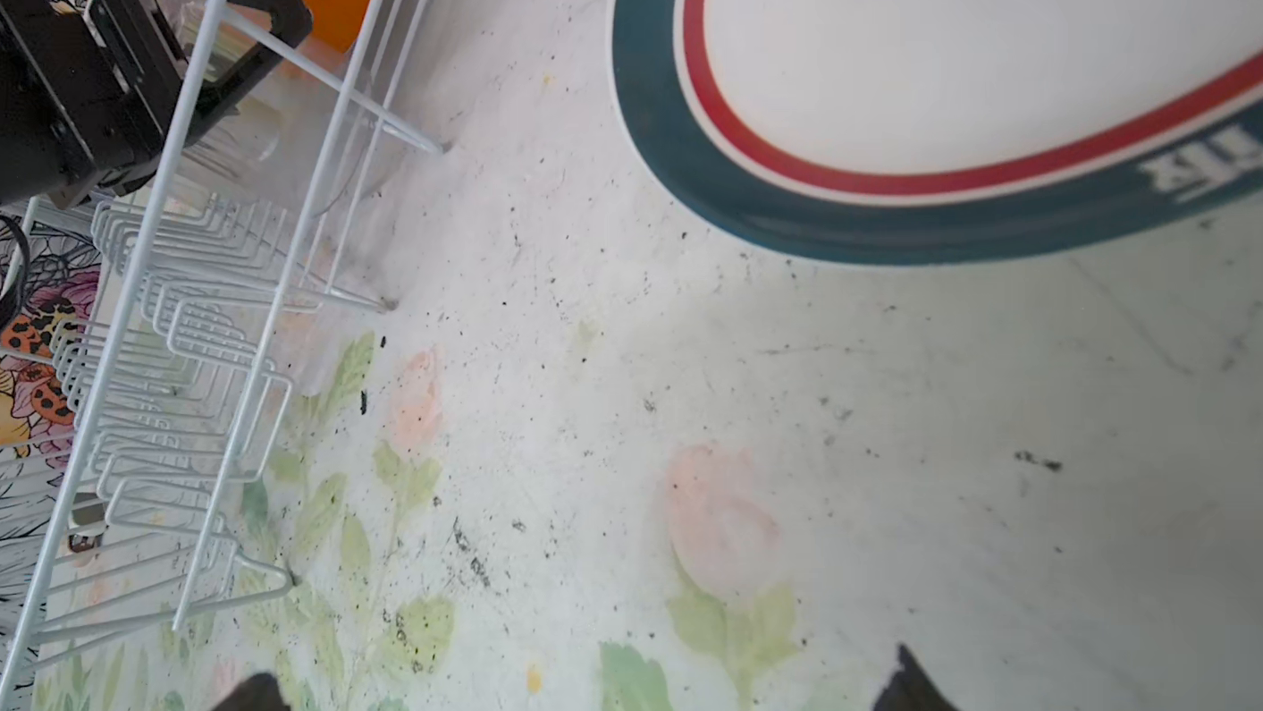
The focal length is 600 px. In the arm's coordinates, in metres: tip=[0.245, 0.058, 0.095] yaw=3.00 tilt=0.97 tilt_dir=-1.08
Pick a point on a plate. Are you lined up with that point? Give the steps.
Plate: pixel (986, 28)
Going straight down, the gripper lands at: (786, 635)
Offset right in the image: about 0.066 m
Offset up in the image: about 0.117 m
Image right, in the arm's axes = (cos(yaw), sin(yaw)) = (cos(3.00), sin(3.00)) = (-0.990, 0.141)
Image up, in the arm's axes = (-sin(yaw), cos(yaw)) = (-0.141, -0.990)
Move = offset right * image right + offset up * image up = 0.066 * (-0.990, 0.141) + 0.117 * (-0.141, -0.990) = (-0.082, -0.107) m
Goal = tip + move = (0.245, 0.058) + (-0.082, -0.107) = (0.163, -0.049) m
Length of the move = sqrt((-0.082)^2 + (-0.107)^2) = 0.135 m
Lined up (within 0.02 m)? 0.135 >= 0.02, so no
